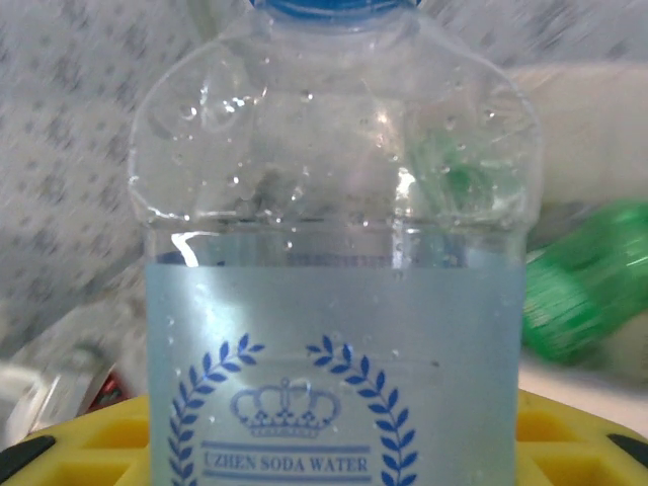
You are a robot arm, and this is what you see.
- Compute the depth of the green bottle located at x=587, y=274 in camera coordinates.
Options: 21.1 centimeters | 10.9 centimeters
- 21.1 centimeters
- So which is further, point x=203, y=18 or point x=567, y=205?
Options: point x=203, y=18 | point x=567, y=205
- point x=203, y=18
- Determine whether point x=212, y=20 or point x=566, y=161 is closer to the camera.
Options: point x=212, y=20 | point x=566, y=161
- point x=566, y=161
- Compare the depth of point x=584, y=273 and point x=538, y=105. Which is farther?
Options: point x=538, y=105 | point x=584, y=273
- point x=538, y=105
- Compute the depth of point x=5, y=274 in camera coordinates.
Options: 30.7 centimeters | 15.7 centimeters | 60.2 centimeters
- 60.2 centimeters
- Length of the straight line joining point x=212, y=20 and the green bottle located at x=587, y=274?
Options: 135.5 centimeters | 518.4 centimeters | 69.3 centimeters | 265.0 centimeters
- 69.3 centimeters
